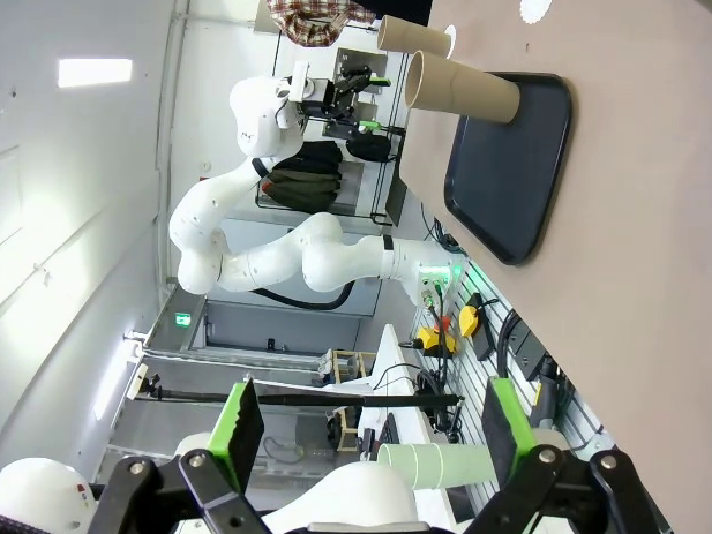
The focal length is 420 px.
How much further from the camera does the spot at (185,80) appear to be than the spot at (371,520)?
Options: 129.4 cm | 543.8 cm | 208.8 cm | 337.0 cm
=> 337.0 cm
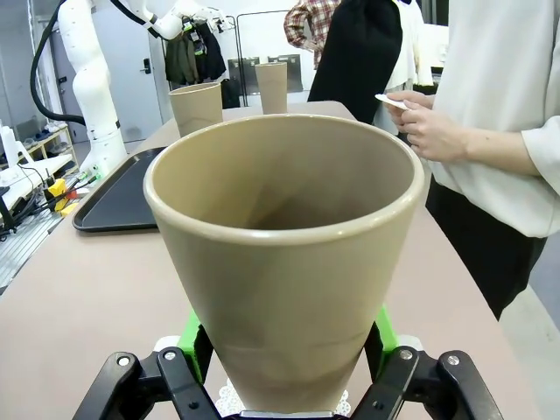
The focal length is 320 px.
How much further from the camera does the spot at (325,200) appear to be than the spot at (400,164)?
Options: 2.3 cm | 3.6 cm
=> 3.6 cm
